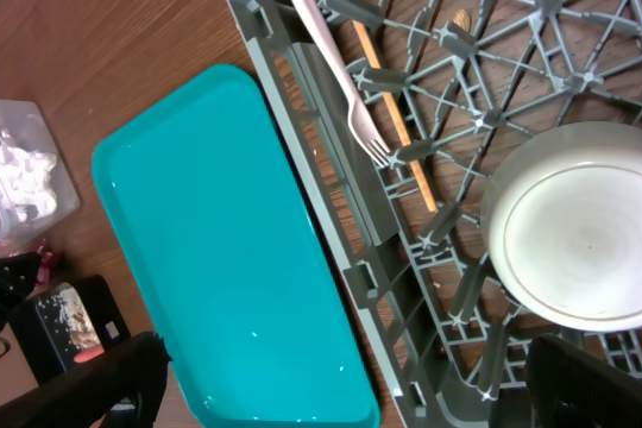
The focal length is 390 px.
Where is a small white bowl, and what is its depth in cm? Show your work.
Position in the image: (599, 230)
Edge pixels: (599, 123), (599, 331)
Size in the image = 331 - 123 = 208 px
Physical size: about 10.8 cm
Distance from the camera = focal length * physical size / size in the image = 390 * 10.8 / 208 = 20.2 cm
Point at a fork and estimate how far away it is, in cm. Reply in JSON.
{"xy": [362, 125], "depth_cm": 30.3}
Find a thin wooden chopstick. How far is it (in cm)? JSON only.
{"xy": [362, 30], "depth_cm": 27.8}
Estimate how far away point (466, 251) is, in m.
0.314
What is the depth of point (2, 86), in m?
0.571
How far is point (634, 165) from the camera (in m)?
0.174
